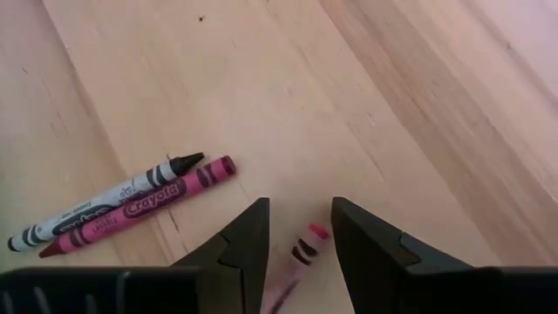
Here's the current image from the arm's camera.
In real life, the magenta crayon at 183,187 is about 9.1 cm long.
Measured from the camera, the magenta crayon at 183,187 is 11.3 cm away.
